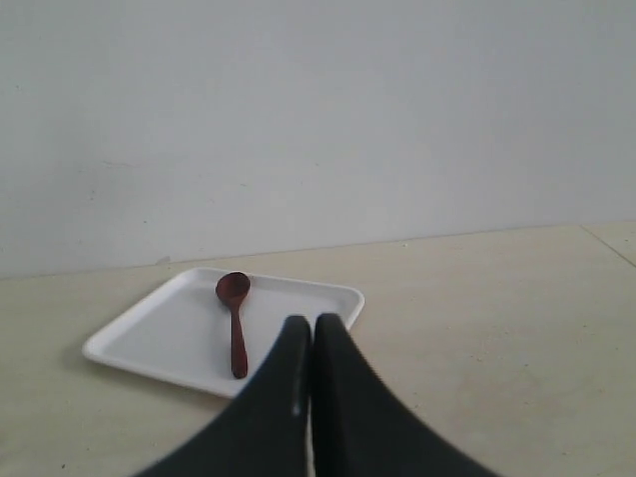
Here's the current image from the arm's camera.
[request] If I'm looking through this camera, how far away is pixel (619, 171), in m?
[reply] 0.675 meters
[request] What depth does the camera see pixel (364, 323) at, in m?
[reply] 0.532 meters
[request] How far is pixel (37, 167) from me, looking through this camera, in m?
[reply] 0.652 meters
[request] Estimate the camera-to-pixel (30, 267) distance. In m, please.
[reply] 0.712 meters
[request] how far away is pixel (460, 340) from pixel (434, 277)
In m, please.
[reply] 0.127 meters
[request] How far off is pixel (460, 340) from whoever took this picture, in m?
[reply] 0.491 meters
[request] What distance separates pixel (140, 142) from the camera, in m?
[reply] 0.641 meters
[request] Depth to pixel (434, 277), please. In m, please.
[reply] 0.606 meters
